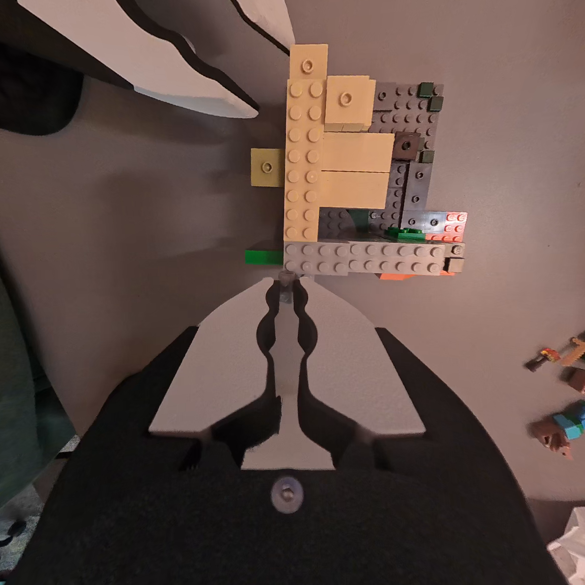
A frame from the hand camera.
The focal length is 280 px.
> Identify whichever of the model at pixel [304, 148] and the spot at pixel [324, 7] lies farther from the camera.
the spot at pixel [324, 7]
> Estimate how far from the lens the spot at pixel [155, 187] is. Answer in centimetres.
22.1cm
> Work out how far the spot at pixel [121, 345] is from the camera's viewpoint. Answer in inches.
10.3in
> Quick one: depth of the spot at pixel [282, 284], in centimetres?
14.3cm
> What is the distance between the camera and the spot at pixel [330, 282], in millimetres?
235mm
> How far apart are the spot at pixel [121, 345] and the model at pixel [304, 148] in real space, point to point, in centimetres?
24.8cm
